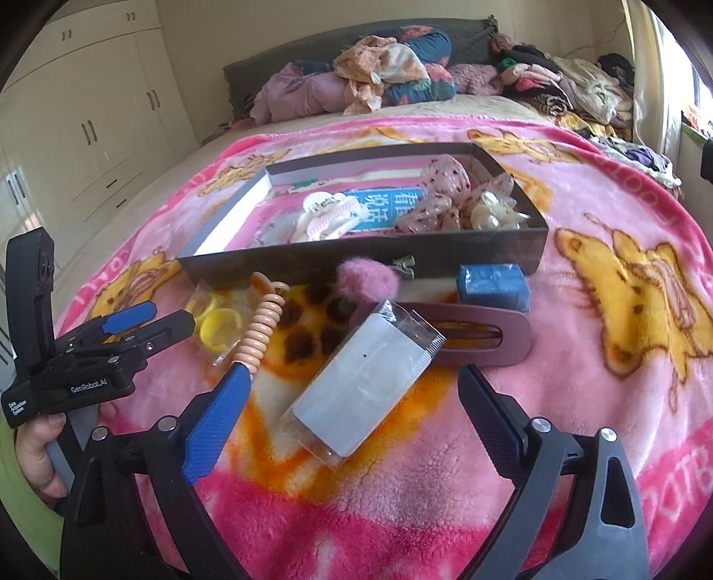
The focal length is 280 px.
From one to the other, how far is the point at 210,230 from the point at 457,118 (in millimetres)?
665

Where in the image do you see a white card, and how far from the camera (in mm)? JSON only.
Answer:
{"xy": [366, 384], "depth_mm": 129}

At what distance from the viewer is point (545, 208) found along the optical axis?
0.747 ft

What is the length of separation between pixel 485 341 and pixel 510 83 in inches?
68.52

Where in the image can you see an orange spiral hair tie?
(261, 330)

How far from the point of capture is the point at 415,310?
14.2cm

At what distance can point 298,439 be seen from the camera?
13.1 centimetres

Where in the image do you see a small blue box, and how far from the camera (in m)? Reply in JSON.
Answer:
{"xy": [493, 281], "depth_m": 0.146}

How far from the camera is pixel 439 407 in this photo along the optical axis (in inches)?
5.05

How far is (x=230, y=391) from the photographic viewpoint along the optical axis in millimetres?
92

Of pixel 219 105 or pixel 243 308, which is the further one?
pixel 219 105

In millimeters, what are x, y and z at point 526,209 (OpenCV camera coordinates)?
(133, -65, 175)

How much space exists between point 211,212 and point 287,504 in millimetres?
401

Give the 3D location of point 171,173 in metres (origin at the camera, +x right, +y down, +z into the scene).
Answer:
(-0.902, -0.590, 1.039)

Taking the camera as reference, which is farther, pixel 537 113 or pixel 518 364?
pixel 537 113

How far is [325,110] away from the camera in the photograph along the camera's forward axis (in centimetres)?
111.9

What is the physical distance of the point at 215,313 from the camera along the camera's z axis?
19.1cm

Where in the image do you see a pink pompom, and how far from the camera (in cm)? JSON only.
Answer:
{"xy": [366, 279], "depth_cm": 16.0}

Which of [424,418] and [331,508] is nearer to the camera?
[331,508]

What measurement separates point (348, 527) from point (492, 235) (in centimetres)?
18.3

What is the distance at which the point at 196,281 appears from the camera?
22.5 cm

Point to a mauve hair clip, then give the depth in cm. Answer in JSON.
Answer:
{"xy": [490, 335], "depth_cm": 13.4}
